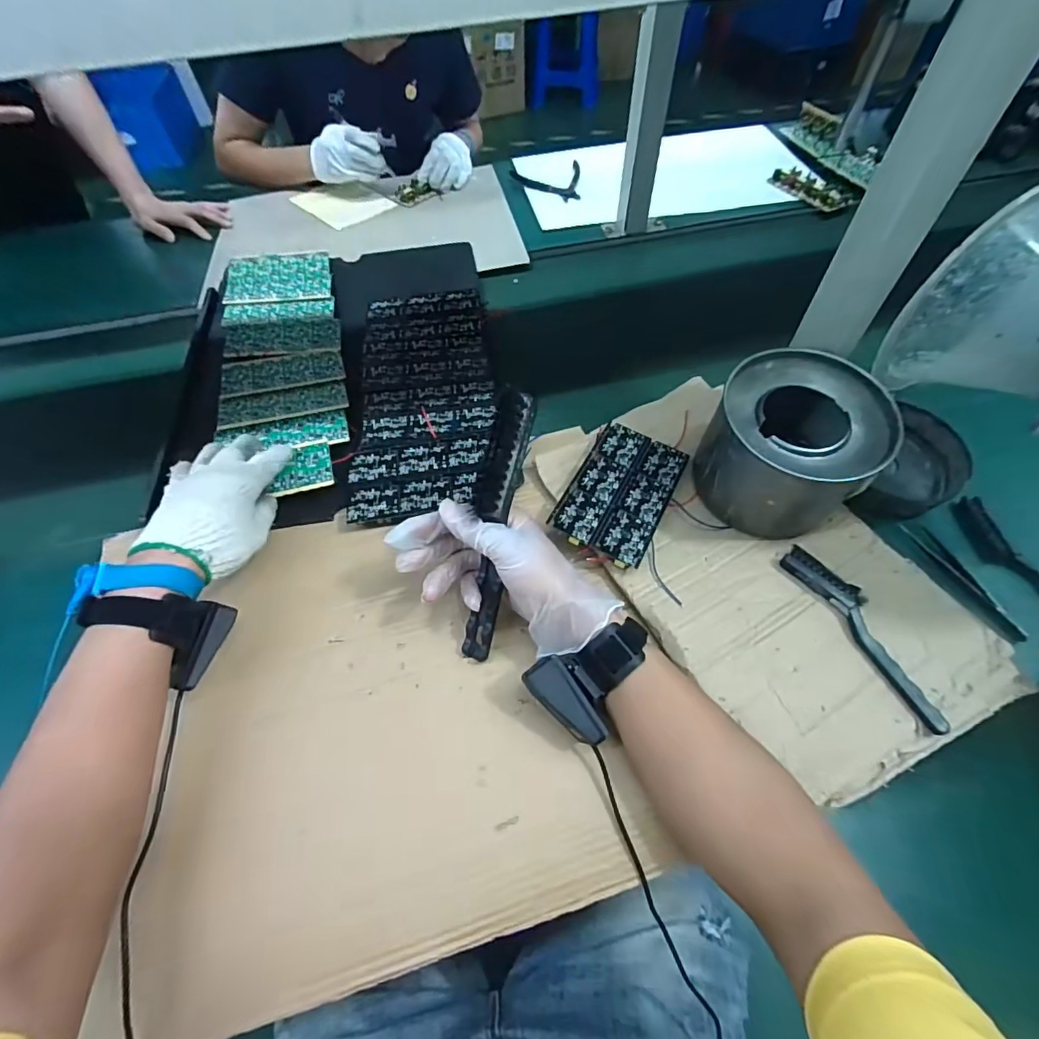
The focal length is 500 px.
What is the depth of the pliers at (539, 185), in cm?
89.0
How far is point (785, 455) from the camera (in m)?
0.401
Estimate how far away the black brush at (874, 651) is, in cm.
42.0
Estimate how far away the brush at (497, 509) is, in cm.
39.2
